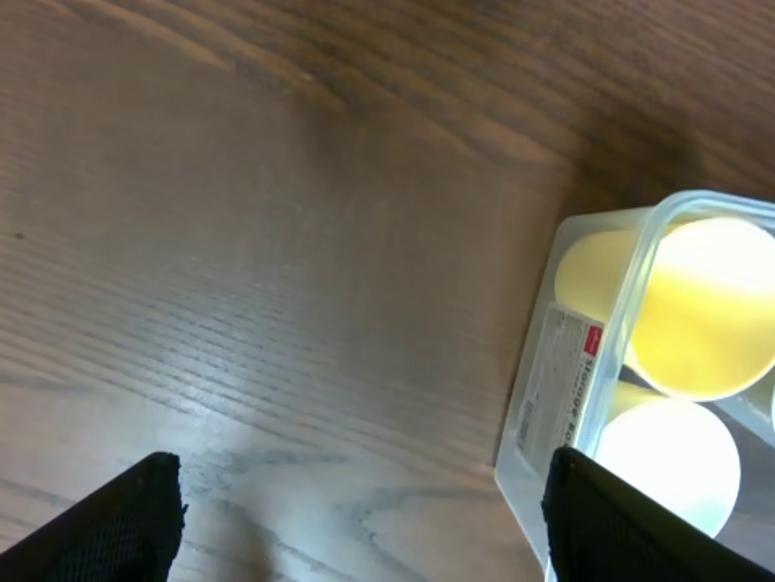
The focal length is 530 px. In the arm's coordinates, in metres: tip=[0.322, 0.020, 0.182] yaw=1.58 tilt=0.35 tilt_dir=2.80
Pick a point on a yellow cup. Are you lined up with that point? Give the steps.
Yellow cup: pixel (707, 307)
Spot straight below the gripper: (307, 306)
Gap right in the picture ~ 0.181 m
Gap up in the picture ~ 0.008 m
Picture right, in the arm's axes = (cos(yaw), sin(yaw)) = (cos(1.58), sin(1.58)) = (-0.009, 1.000)
Picture up, in the arm's axes = (-sin(yaw), cos(yaw)) = (-1.000, -0.009)
Move = gap right * picture right + gap up * picture up = 0.181 * (-0.009, 1.000) + 0.008 * (-1.000, -0.009) = (-0.010, 0.181) m
Goal = tip + move = (0.322, 0.020) + (-0.010, 0.181) = (0.312, 0.201) m
Distance to move = sqrt((-0.010)**2 + 0.181**2) = 0.181 m
Lined up (within 0.02 m)? 0.181 >= 0.02, so no
